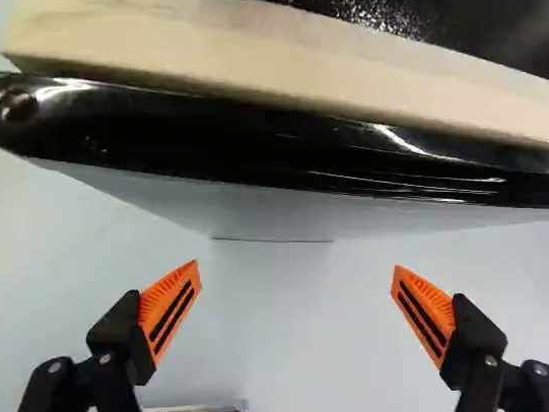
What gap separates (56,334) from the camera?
30.00 inches

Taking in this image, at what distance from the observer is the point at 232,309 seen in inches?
33.34

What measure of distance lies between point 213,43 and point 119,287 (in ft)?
2.959

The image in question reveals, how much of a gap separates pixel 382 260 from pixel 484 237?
56.2 cm

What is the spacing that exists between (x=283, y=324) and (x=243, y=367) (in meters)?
0.192

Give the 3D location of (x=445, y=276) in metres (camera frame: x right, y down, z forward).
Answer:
(0.751, 0.309, 0.977)

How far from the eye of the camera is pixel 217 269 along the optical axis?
0.867m

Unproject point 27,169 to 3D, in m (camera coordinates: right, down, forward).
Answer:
(-0.787, -0.114, 0.847)

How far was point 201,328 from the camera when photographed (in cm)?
82.0

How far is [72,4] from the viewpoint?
11.2cm

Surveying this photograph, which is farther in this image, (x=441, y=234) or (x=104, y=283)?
(x=441, y=234)

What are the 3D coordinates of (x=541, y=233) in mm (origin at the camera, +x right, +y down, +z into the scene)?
(1384, 142, 1100)

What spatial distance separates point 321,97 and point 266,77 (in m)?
0.029

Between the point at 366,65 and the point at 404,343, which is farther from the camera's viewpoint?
the point at 404,343

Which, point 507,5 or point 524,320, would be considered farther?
point 524,320

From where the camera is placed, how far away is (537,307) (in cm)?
101.4

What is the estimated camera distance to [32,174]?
84.7 cm

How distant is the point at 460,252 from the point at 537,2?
43.48 inches

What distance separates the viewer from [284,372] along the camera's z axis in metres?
0.822

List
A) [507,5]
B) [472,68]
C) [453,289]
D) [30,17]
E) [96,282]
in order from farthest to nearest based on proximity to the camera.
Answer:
[453,289] > [96,282] > [507,5] > [472,68] > [30,17]

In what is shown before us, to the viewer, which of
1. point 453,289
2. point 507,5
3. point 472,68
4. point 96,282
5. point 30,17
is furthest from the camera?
point 453,289

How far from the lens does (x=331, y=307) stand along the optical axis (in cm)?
89.0

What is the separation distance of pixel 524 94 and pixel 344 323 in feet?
2.972
